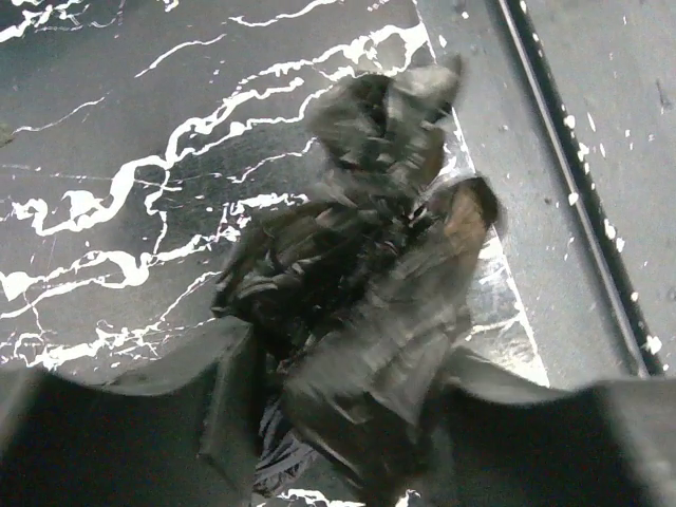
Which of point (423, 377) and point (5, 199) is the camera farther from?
point (5, 199)
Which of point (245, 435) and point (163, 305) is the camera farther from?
point (163, 305)
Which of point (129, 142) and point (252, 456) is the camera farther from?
point (129, 142)
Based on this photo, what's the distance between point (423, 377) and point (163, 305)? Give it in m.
0.163
